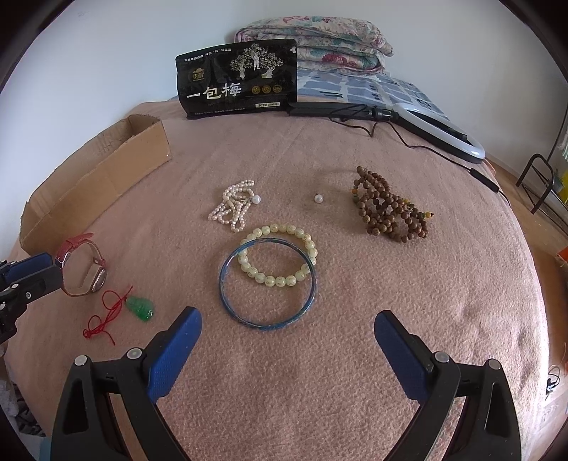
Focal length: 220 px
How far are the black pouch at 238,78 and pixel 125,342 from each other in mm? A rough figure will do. 438 millimetres
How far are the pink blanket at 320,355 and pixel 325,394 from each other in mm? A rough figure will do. 28 millimetres
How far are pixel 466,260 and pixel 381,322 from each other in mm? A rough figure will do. 157 millimetres
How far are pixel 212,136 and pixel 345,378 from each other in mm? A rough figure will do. 359 millimetres
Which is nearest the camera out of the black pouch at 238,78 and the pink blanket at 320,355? The pink blanket
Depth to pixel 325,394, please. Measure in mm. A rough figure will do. 114 millimetres
